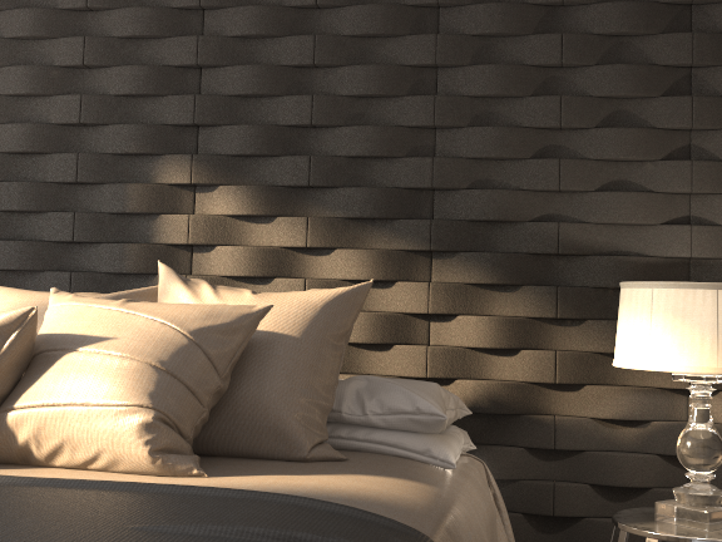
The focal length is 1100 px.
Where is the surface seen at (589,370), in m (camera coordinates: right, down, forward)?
(0.70, 0.31, 3.39)

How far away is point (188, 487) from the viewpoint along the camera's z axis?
221 cm

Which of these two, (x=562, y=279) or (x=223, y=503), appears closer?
(x=223, y=503)

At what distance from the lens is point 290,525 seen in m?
2.00

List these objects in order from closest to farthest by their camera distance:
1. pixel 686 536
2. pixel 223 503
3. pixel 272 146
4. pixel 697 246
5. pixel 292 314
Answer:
1. pixel 223 503
2. pixel 686 536
3. pixel 292 314
4. pixel 697 246
5. pixel 272 146

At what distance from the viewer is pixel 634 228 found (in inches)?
134

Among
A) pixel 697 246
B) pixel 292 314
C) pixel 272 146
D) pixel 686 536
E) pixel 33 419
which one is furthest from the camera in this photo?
pixel 272 146

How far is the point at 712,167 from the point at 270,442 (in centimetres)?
159

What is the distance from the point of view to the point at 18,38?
3799mm

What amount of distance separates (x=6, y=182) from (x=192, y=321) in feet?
4.49

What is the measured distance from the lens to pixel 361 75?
11.6ft

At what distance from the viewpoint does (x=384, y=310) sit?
3530mm

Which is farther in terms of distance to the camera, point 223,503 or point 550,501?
point 550,501

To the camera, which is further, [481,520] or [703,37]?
[703,37]

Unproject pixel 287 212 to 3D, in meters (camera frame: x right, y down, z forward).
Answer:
(-0.24, -0.19, 3.60)

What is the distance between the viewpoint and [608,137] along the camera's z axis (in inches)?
133

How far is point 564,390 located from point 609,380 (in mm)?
141

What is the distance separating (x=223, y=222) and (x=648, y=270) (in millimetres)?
1368

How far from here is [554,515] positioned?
3.38 m

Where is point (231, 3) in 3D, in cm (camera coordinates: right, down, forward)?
(-43, -89, 365)

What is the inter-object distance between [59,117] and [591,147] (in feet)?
5.83

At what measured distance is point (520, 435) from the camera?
3426 millimetres

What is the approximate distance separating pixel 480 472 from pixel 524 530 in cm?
31
